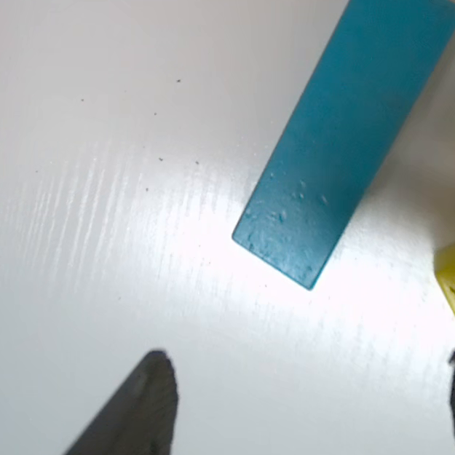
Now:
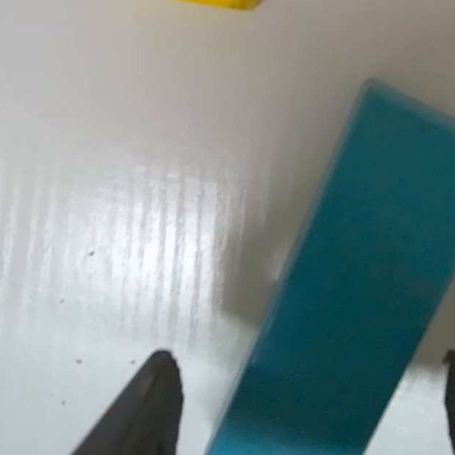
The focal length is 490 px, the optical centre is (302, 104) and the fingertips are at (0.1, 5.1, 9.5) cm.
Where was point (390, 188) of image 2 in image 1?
[379, 30]
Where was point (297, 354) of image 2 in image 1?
[306, 143]
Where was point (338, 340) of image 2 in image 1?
[335, 136]
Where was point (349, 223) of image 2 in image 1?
[349, 52]
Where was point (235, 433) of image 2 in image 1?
[261, 198]
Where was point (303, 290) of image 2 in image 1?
[313, 97]
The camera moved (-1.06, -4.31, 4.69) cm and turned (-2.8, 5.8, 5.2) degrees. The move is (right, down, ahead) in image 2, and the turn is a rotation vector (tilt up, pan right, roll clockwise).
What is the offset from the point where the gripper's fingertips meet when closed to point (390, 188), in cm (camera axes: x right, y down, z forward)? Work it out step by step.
Same point in image 1: (379, 30)
Lens distortion: small, but non-square pixels can throw off triangulation
Estimated depth ≈ 9.9 cm
Right of the camera = (x − centre x) × depth ÷ focal length = (390 − 302) × 9.9 ÷ 490 = 1.8 cm
Down from the camera = (y − centre y) × depth ÷ focal length = (188 − 104) × 9.9 ÷ 490 = 1.7 cm
From the fingertips = (right, down, depth) − fingertips = (1.8, 1.7, 9.9) − (0.1, 5.1, 9.5) = (1.7, -3.4, 0.4) cm
Would closing now pinch that exact spot? no
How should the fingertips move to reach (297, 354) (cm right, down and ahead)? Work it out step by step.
Same point in image 1: (306, 143)
Lens distortion: small
Corrected for the turn = (306, 143) rotated by (2.8, -5.8, -5.2) degrees = (259, 121)
Parallax in y = 121 − 354 = -233 px
Pixels from centre = 121 − 104 = 17 px
Depth = (focal length × move down − pixels from centre × move ahead) ÷ parallax = (490 × (-4.31) − 17 × 4.69) ÷ (-233) = (-2111.9 − 79.73) ÷ (-233) = -2191.63 ÷ (-233) = 9.4 cm
Right of the camera ≈ -0.1 cm
Down from the camera ≈ 4.5 cm
From the fingertips = (right, down, depth) − fingertips = (-0.1, 4.5, 9.4) − (0.1, 5.1, 9.5) = (-0.2, -0.6, -0.1) cm
Would closing now pinch that exact spot? yes
